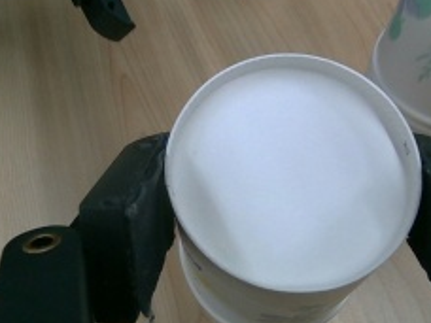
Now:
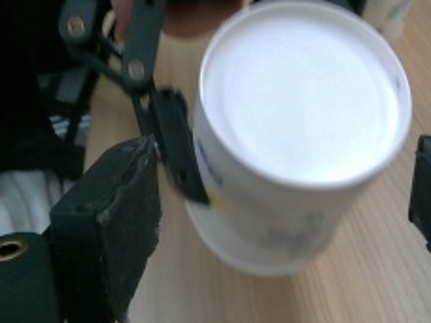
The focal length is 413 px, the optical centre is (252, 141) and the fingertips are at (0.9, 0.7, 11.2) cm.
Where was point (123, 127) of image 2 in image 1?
[0, 52]
